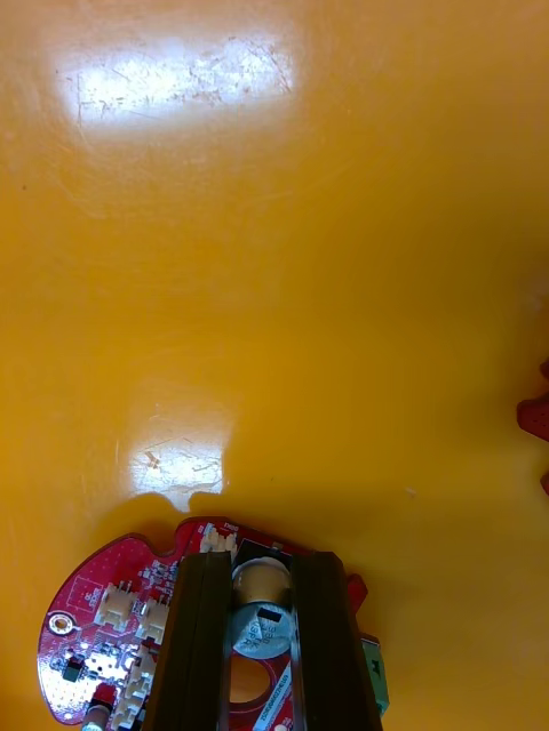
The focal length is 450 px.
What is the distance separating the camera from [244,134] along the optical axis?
0.08 m

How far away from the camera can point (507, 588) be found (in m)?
0.11

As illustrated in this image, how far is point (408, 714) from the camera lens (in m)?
0.14

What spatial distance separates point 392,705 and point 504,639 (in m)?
0.05

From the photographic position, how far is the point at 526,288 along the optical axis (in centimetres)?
8.2

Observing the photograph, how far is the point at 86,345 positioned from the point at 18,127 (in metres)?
0.04

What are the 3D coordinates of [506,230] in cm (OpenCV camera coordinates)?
(4.3, -2.2, 7.8)

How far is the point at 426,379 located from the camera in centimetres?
9.2

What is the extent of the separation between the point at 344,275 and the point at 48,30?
0.220 ft

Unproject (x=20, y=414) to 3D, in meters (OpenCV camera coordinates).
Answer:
(-0.061, 0.015, 0.112)

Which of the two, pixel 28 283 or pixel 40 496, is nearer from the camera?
pixel 28 283

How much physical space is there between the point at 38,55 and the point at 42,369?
0.209 feet

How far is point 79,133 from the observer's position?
0.271ft

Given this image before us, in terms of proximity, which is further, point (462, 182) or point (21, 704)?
point (21, 704)

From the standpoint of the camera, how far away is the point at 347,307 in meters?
0.09

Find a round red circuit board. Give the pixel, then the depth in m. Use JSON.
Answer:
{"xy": [102, 617], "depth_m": 0.109}

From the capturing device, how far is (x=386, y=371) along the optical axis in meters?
0.09

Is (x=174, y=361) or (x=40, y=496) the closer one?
(x=174, y=361)
